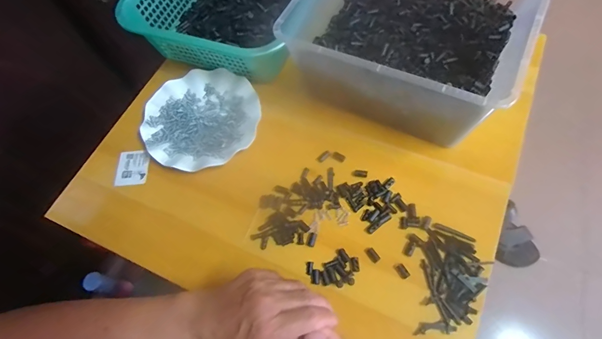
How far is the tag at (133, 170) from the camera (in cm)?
54.9
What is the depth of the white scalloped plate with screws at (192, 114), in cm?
55.5
